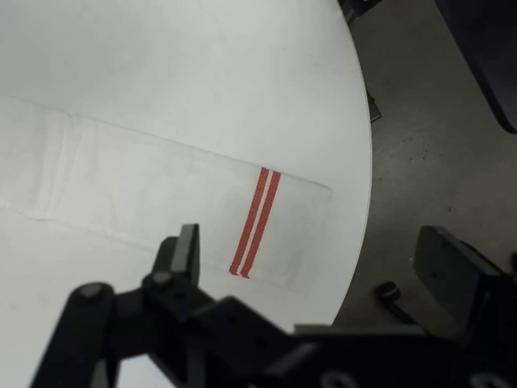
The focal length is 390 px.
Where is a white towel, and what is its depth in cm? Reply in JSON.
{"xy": [91, 175], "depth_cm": 50.4}
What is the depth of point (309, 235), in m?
0.489
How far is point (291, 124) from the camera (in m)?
0.476
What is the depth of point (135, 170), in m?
0.496
